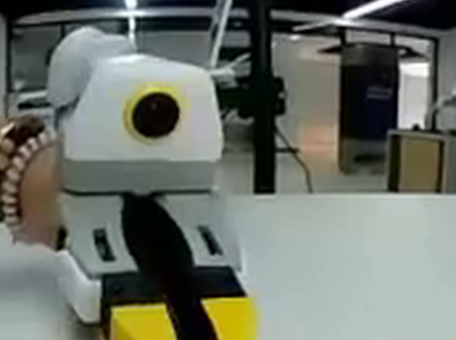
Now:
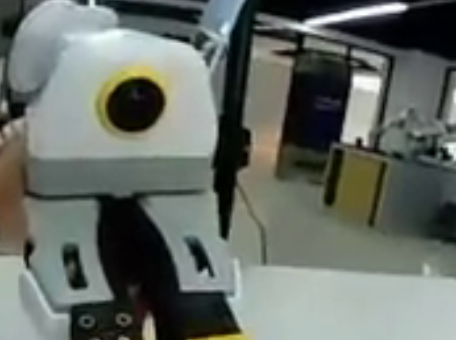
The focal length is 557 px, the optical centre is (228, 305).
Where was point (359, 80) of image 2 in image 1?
[407, 67]
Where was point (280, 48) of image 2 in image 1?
[326, 46]
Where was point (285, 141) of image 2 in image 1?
[343, 135]
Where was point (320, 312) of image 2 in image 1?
[361, 219]
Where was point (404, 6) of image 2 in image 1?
out of view
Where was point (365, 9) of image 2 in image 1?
out of view
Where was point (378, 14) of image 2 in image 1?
out of view
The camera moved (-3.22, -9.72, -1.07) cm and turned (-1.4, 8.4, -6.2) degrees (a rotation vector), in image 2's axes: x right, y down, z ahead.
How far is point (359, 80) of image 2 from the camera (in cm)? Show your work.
Same point in image 1: (407, 67)
Lens distortion: too large to triangulate
Depth ≈ 540.9 cm
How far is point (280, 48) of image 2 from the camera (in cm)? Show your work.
Same point in image 1: (326, 46)
Lens distortion: too large to triangulate
Depth ≈ 523.1 cm
